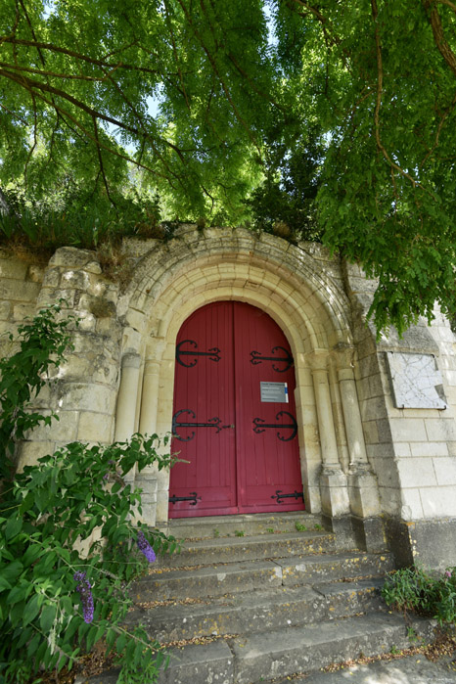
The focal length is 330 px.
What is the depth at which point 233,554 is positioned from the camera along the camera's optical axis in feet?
8.42

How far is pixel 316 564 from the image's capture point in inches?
99.4

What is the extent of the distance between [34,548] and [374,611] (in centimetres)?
236

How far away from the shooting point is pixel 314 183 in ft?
13.1

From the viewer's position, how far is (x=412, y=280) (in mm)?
2444

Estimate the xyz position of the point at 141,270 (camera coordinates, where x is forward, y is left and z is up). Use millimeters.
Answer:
(3143, 820, 677)

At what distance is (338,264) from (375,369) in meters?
1.31

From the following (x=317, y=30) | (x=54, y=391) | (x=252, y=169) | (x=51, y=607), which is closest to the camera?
(x=51, y=607)

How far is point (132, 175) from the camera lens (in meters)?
6.15

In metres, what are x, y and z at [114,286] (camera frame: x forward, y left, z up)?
(2.83, 0.97, 0.48)

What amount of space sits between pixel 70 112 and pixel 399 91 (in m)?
2.96

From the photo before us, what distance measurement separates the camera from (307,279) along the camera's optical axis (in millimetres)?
3615

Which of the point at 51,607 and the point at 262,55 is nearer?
the point at 51,607

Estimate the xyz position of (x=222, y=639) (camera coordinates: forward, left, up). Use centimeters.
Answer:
(197, 3, -177)

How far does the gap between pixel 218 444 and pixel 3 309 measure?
2269 mm

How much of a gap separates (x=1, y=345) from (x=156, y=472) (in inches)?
62.0

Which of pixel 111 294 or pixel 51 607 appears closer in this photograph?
pixel 51 607

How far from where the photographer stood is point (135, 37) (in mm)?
2594

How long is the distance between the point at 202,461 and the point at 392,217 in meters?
2.71

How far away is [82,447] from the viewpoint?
1.60 m

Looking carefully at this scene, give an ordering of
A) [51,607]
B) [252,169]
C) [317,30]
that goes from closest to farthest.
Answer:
[51,607]
[317,30]
[252,169]

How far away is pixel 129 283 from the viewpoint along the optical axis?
306 cm
